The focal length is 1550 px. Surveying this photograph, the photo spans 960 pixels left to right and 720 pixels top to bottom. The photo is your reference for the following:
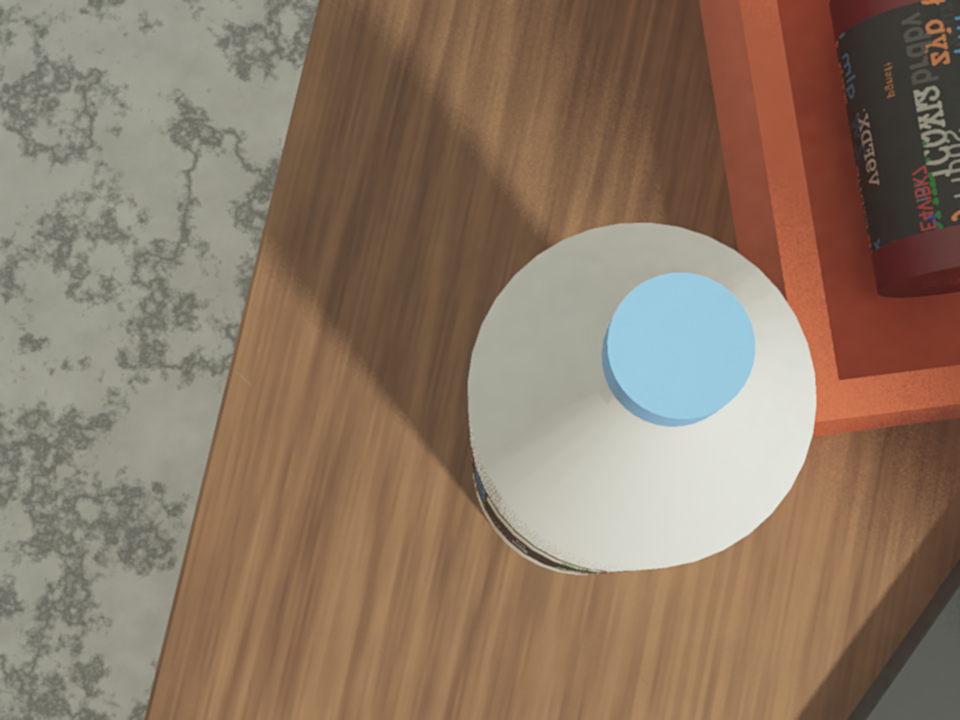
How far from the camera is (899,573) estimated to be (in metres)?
0.62

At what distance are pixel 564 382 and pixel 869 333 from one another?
0.31 meters

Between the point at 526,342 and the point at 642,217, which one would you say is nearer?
the point at 526,342

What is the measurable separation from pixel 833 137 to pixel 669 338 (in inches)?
13.85

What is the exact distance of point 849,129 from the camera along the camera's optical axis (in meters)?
0.64

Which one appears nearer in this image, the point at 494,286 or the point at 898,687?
the point at 898,687

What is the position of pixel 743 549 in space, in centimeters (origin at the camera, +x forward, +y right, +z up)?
(61.8, 10.5, -7.5)

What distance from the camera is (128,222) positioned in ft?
4.12

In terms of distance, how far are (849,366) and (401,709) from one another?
22.5cm

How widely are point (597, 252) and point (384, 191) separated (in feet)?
0.89

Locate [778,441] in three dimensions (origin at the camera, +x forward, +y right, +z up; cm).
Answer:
(37.1, 7.1, -1.9)

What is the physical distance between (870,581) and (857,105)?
187 mm

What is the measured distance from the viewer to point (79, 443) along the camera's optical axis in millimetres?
1230

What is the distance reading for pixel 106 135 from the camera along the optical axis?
1.27 metres

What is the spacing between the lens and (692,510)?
0.37m

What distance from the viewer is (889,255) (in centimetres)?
58.5

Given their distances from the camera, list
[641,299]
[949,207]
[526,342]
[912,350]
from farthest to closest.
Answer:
1. [912,350]
2. [949,207]
3. [526,342]
4. [641,299]

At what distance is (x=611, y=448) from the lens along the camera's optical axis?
34.7cm

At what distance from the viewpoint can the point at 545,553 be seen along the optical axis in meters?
0.47

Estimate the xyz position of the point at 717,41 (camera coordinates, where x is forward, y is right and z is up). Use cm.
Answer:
(62.3, 9.5, 12.8)

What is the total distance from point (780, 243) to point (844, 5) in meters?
0.11

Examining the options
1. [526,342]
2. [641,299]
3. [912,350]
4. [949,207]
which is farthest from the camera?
[912,350]

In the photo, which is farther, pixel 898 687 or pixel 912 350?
pixel 912 350
